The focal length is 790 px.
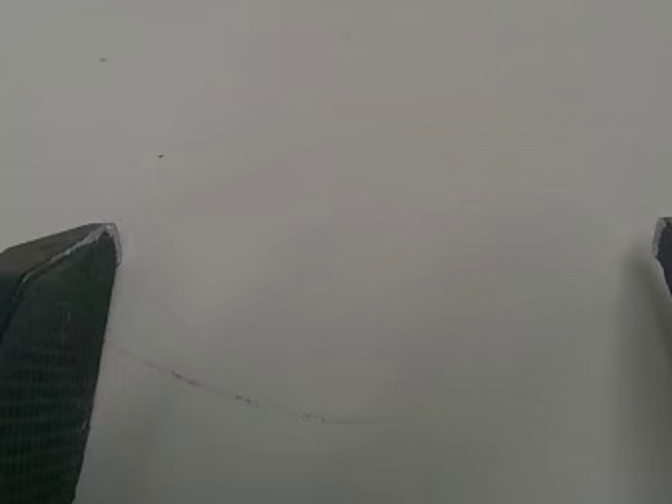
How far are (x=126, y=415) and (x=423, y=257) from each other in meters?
0.043

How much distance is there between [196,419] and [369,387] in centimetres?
2.1

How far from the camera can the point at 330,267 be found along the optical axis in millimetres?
107

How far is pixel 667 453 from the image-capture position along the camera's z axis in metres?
0.098

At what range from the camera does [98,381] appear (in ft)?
0.318

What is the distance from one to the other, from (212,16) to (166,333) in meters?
0.059

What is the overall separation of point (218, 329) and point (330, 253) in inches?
0.72

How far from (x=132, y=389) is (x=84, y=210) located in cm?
2.6

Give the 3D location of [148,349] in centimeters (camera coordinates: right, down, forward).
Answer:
(-2.3, 1.2, 10.0)

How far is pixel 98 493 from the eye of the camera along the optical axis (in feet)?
0.297

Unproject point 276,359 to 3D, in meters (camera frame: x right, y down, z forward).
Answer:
(-0.008, 0.013, 0.101)

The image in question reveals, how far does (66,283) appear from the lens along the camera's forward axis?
0.265ft

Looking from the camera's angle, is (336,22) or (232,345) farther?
(336,22)

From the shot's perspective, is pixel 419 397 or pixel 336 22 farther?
pixel 336 22

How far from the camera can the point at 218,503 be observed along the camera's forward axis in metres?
0.092

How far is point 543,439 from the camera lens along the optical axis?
98 mm

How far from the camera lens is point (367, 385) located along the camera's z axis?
10.0cm

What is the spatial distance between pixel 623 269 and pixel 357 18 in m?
0.061

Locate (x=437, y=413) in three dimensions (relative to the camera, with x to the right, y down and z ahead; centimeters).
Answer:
(1.2, 2.0, 9.9)

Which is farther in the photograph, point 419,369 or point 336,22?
point 336,22

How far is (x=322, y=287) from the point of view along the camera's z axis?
0.106 m
